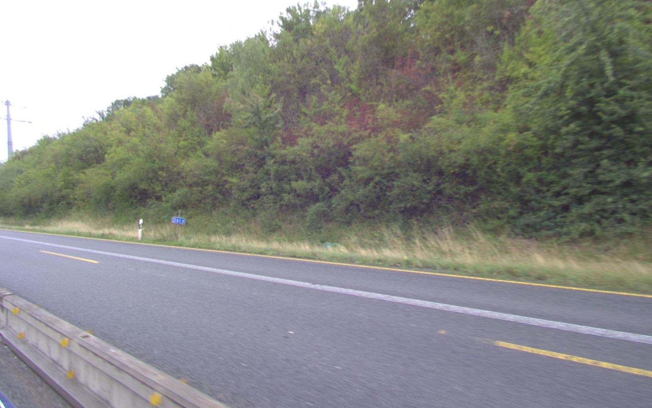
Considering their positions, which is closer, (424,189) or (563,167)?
(563,167)

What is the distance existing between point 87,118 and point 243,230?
42.2 metres

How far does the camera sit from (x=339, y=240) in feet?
47.3

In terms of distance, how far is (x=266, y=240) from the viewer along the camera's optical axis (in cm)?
1579

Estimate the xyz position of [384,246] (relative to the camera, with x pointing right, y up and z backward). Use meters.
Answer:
(1.81, -1.28, -12.37)

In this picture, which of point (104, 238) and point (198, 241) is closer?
point (198, 241)

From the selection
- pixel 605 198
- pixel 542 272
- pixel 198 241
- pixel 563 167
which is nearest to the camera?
pixel 542 272

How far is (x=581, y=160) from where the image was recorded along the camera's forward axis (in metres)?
9.97

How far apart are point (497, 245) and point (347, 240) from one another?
4848 millimetres

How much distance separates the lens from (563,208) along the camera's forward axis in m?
10.6

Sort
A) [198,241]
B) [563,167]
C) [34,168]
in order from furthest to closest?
[34,168], [198,241], [563,167]

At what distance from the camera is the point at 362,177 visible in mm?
14190

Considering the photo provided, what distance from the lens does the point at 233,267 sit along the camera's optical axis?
10186 mm

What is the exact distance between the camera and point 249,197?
18871mm

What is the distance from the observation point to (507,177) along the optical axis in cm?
1166

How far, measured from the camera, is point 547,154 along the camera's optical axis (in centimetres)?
1093

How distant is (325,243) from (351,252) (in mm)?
2187

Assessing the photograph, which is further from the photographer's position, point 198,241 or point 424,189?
point 198,241

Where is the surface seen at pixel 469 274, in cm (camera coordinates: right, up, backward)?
(312, -148, -875)

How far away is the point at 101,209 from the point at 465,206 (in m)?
27.8

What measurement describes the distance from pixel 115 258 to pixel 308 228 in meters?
6.75

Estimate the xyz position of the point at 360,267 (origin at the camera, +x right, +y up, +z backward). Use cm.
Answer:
(85, -153, -993)

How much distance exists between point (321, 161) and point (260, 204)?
12.1 feet
